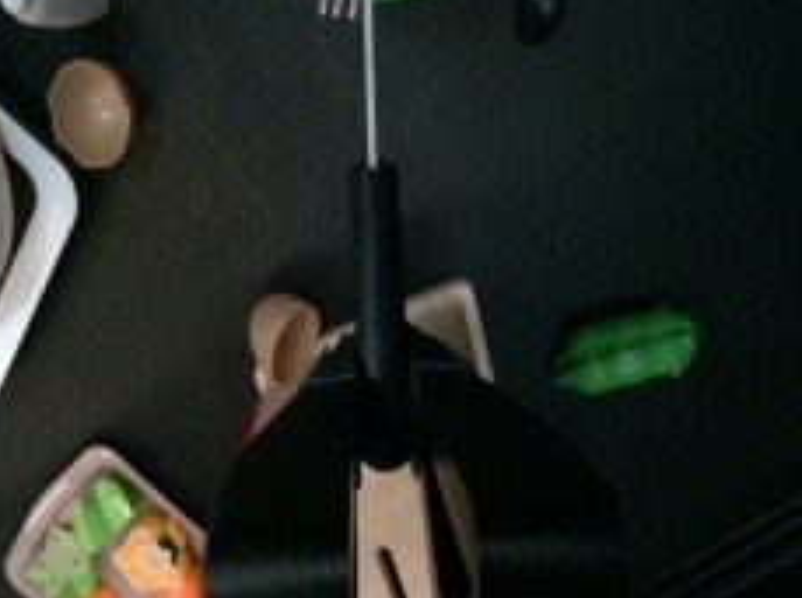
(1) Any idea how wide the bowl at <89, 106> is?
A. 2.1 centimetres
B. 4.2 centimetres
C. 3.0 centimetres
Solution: B
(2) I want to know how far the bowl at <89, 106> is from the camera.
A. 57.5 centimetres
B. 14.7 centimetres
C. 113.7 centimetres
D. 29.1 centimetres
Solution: D
